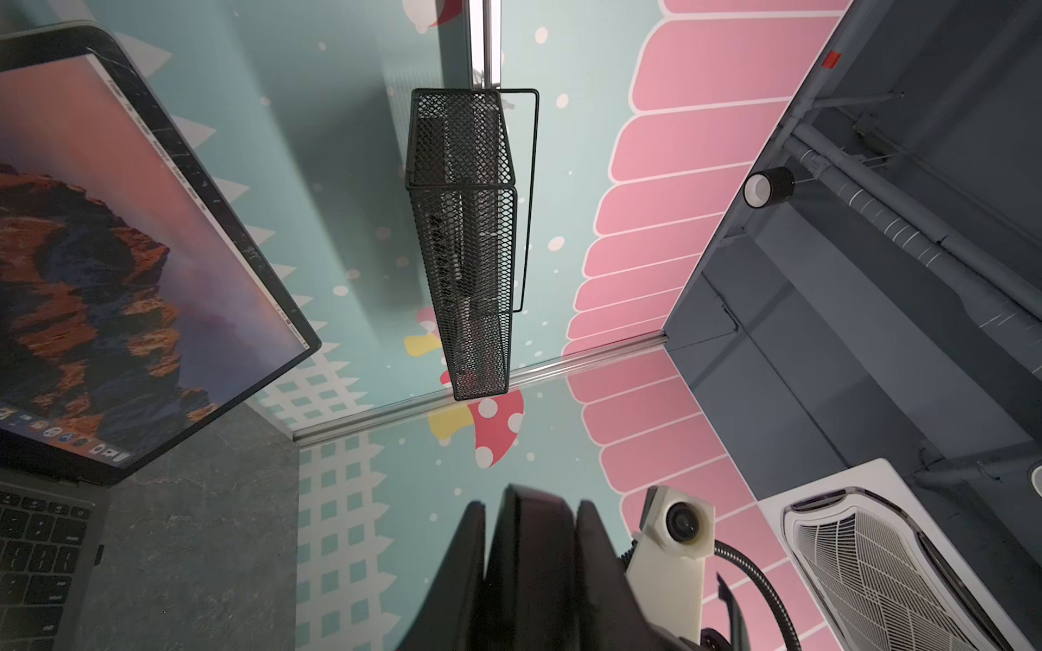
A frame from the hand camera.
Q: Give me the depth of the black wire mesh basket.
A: Around 0.281 meters
